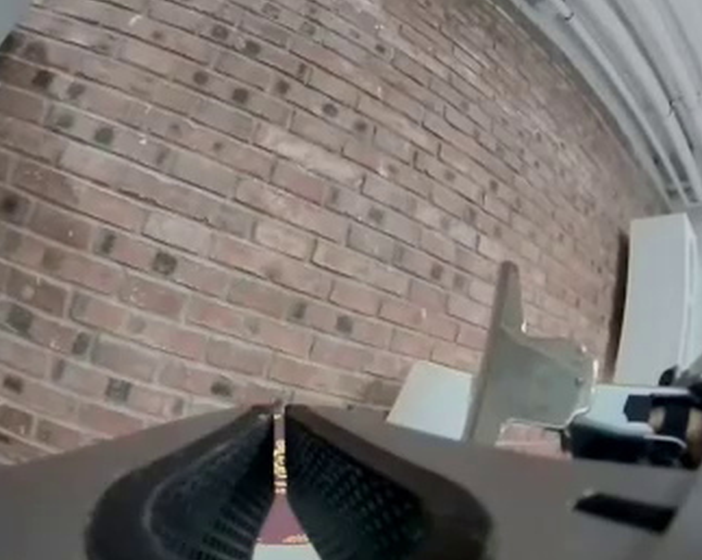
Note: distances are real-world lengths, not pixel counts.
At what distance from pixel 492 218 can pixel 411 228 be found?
0.959 ft

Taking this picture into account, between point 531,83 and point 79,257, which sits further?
point 531,83

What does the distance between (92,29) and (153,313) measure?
1.853 feet

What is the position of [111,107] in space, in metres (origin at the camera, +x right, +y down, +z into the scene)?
(-0.407, -0.300, 0.419)

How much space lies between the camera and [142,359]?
47.3 centimetres

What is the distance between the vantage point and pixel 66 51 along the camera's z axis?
1.181ft

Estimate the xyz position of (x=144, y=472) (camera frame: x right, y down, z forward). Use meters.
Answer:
(-0.041, 0.042, 0.056)

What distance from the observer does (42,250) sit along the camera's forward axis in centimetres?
37.9

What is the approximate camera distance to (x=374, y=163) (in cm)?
69.0

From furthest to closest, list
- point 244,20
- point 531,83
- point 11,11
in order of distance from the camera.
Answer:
point 531,83 > point 244,20 > point 11,11

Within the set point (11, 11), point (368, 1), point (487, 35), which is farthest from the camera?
point (487, 35)

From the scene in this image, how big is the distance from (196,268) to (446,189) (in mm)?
609

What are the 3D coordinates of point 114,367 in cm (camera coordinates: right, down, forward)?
(-38.4, 16.0, 44.9)

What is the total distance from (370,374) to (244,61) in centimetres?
69.7

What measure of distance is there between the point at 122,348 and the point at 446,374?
583mm

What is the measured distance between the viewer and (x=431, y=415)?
599 millimetres

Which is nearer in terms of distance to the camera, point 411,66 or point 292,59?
point 292,59

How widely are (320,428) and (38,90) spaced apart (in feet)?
2.27

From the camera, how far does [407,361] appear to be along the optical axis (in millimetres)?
746

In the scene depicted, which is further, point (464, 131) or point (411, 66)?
point (464, 131)

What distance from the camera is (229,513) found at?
7.7 cm

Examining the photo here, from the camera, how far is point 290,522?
49.4 cm

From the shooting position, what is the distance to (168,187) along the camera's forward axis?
0.48m
